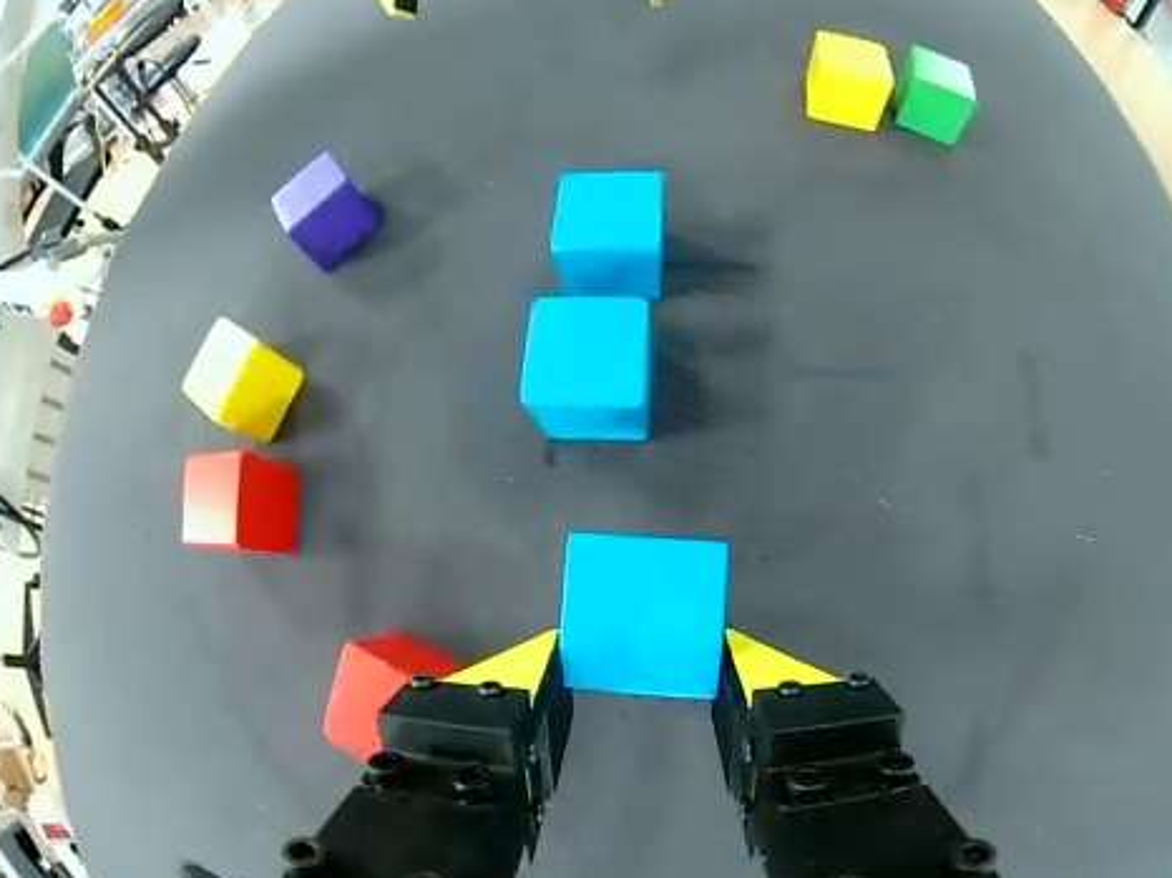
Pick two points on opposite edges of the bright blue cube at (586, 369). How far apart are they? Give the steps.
Actual span ≈ 3.1 cm
Endpoints: (524, 369), (652, 369)
Span in pixels = 652 − 524 = 128 px
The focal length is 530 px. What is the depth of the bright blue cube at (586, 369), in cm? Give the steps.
Depth = focal length × actual span / span in pixels = 530 × 3.1 / 128 = 12.8 cm
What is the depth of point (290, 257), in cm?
17.5
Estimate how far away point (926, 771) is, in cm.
12.3
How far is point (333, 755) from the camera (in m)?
0.127
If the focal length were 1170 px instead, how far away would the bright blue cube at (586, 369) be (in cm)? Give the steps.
Depth = focal length × actual span / span in pixels = 1170 × 3.1 / 128 = 28.3 cm
